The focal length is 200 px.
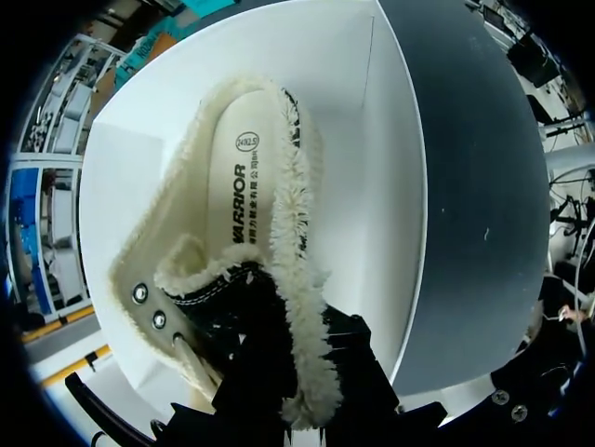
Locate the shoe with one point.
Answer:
(251, 214)

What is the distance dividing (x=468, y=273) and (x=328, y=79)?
0.821 ft

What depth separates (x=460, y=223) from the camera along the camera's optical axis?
167 mm

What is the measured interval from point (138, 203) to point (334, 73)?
0.283 metres

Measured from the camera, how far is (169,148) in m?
0.233

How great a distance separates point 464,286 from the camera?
0.169 m

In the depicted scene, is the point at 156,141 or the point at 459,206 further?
the point at 156,141

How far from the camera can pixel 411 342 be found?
7.36 inches

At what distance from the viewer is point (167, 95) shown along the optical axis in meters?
0.117

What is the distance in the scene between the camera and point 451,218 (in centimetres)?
16.9

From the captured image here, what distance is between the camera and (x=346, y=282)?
198mm

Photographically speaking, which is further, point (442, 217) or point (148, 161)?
point (148, 161)

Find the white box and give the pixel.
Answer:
(376, 233)

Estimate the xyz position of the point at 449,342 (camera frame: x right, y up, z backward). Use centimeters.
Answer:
(19.7, -15.2, -17.6)

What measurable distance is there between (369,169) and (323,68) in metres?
0.104

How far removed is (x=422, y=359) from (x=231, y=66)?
0.375 m

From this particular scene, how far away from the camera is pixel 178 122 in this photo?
0.583ft

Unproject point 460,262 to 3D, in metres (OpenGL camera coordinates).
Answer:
(0.180, -0.038, -0.169)

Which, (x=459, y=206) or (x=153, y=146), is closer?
(x=459, y=206)
